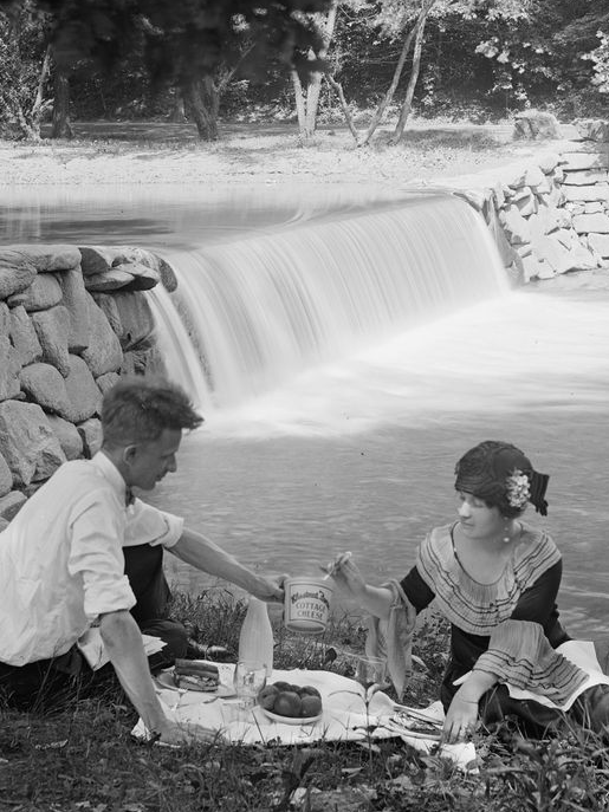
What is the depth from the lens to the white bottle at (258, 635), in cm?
376.6
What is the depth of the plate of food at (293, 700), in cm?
354.1
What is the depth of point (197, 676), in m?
3.79
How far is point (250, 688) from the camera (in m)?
3.68
